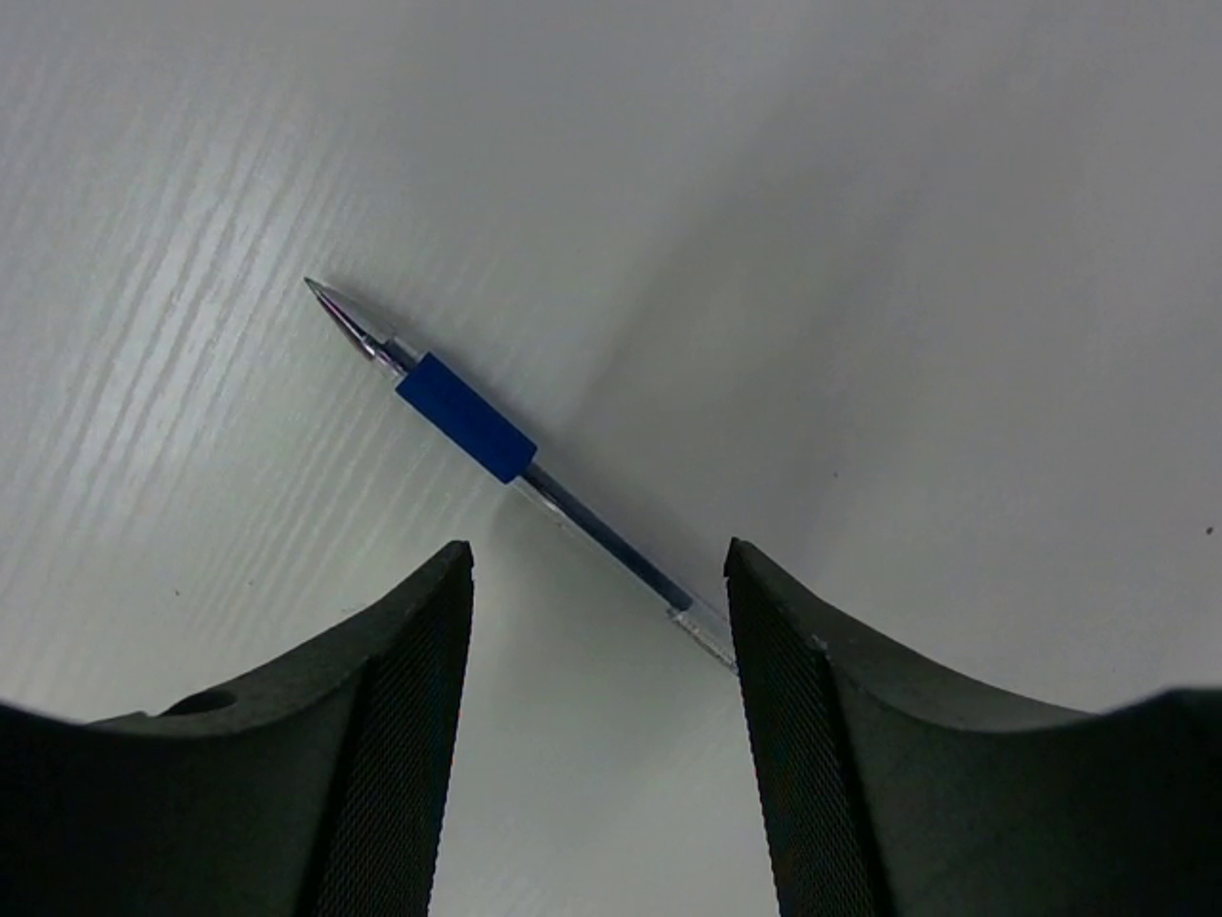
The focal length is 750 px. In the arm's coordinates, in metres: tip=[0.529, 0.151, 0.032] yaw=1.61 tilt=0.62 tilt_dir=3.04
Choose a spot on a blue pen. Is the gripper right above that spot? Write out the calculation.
Blue pen: at (430, 386)
Where the gripper would land: (591, 539)
Error right in the picture ≈ -0.032 m
Error up in the picture ≈ 0.034 m
Picture right, in the arm's axes = (cos(yaw), sin(yaw)) = (cos(1.61), sin(1.61)) = (-0.039, 0.999)
Picture up, in the arm's axes = (-sin(yaw), cos(yaw)) = (-0.999, -0.039)
Move = error right * picture right + error up * picture up = -0.032 * (-0.039, 0.999) + 0.034 * (-0.999, -0.039) = (-0.033, -0.033) m
Goal = tip + move = (0.529, 0.151) + (-0.033, -0.033) = (0.496, 0.118) m
Length of the move = sqrt((-0.033)^2 + (-0.033)^2) = 0.047 m
Lined up (within 0.02 m)? 0.047 >= 0.02, so no
